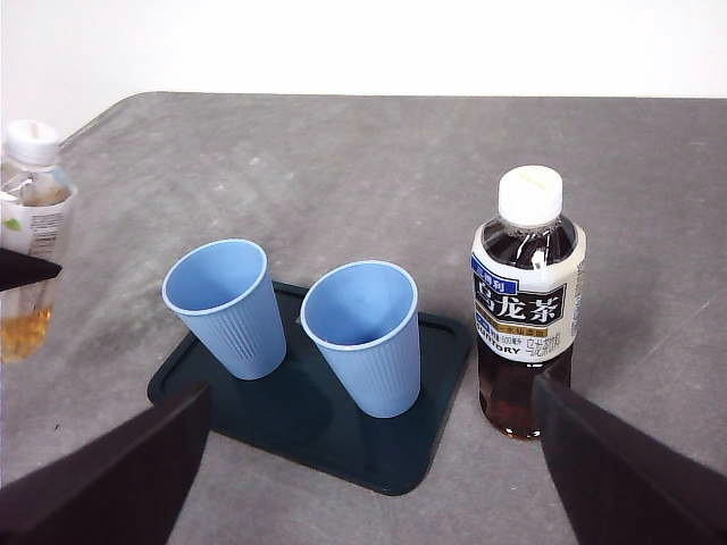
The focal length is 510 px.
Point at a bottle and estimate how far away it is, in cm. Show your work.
Location: (528, 252)
Edge pixels: (475, 297), (580, 306)
Size in pixels = sqrt((580 - 475)^2 + (306 - 297)^2) = 105 px
Actual size: about 5.8 cm
Distance = focal length * actual size / size in pixels = 510 * 5.8 / 105 = 28.2 cm
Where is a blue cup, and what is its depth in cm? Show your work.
Location: (218, 288)
Edge pixels: (190, 252), (286, 353)
Size in pixels = sqrt((286 - 190)^2 + (353 - 252)^2) = 139 px
Actual size: about 12.1 cm
Distance = focal length * actual size / size in pixels = 510 * 12.1 / 139 = 44.4 cm
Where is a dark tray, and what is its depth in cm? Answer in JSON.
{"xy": [297, 413], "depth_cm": 42.0}
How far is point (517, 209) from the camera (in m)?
0.26
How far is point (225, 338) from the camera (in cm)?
40.1
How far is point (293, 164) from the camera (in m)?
0.70
